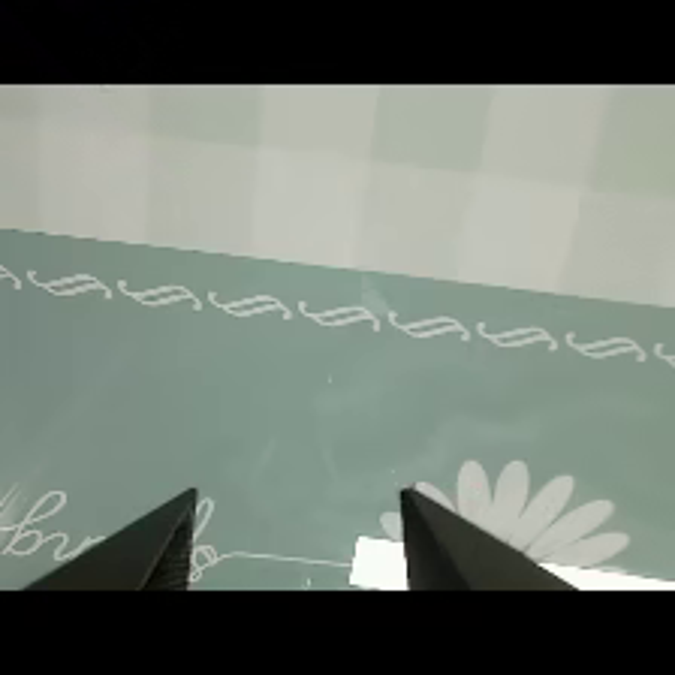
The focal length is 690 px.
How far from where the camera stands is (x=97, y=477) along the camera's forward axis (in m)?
0.300

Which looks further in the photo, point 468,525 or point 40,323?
point 40,323

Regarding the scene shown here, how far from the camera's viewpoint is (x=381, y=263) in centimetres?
26.5

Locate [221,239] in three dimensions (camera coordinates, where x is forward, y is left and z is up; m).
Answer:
(0.263, 0.027, 0.052)

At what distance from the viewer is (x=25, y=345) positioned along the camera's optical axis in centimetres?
28.0

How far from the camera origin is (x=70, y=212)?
0.261m

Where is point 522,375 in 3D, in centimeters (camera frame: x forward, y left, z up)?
(27.8, -9.3, 0.0)

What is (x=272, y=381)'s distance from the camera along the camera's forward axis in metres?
0.283

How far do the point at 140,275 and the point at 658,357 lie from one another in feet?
0.678

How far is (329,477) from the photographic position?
11.71 inches

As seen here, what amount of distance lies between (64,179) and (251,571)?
0.184 meters

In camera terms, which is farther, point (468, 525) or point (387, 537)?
point (387, 537)

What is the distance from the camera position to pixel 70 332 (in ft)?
0.912

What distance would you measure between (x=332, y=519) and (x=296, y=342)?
0.083 metres

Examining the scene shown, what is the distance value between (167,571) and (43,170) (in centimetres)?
16.6

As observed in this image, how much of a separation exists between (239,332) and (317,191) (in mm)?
63

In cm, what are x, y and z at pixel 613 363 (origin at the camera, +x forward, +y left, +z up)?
(27.6, -12.7, 0.5)

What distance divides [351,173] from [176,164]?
2.52 inches

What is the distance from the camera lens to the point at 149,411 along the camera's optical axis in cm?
28.9

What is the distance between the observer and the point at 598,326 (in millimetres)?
271

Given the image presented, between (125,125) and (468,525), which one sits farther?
(125,125)
